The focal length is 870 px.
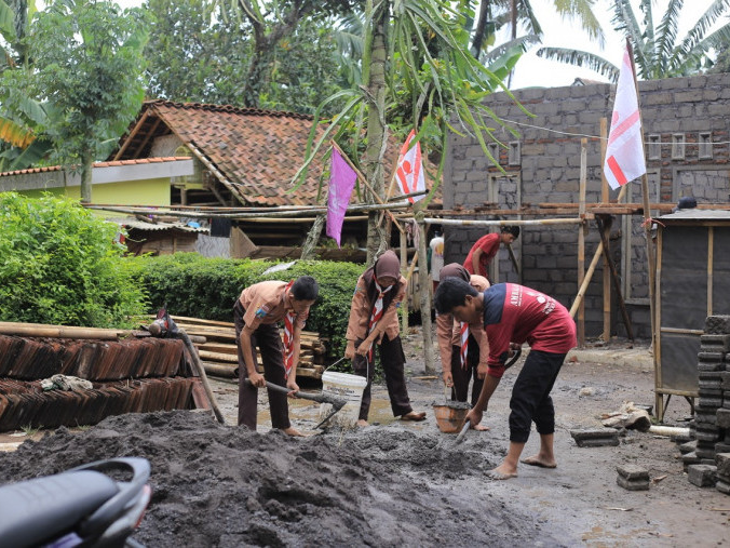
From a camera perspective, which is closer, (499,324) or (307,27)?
(499,324)

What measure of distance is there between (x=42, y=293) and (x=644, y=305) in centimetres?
1019

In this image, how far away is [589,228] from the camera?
49.8 feet

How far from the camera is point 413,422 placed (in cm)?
914

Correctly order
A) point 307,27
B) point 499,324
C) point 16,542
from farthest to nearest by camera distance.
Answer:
point 307,27 > point 499,324 > point 16,542

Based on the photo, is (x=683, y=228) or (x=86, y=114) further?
(x=86, y=114)

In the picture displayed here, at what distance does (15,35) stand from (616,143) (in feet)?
63.9

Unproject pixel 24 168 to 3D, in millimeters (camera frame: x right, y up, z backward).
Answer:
(-9884, 3071, -25238)

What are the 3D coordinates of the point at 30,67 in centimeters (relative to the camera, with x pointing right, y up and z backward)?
(-1002, 619, -2608)

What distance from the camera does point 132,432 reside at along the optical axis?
19.2 ft

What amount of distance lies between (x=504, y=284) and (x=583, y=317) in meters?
8.51

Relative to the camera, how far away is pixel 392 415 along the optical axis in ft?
31.7

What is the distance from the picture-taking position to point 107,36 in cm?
1966

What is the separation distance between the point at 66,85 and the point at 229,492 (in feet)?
56.5

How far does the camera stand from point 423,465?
6.90m

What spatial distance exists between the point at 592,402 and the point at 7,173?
55.8 ft

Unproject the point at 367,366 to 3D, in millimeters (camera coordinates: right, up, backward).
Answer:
(28, -967, -9016)

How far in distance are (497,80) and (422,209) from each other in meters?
2.46

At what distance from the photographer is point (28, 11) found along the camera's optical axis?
87.8 ft

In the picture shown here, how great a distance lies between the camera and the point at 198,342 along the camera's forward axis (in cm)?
999

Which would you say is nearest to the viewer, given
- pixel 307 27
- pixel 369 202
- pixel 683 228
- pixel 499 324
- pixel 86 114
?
pixel 499 324

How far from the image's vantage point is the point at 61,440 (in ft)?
19.1

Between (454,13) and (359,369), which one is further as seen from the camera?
(454,13)
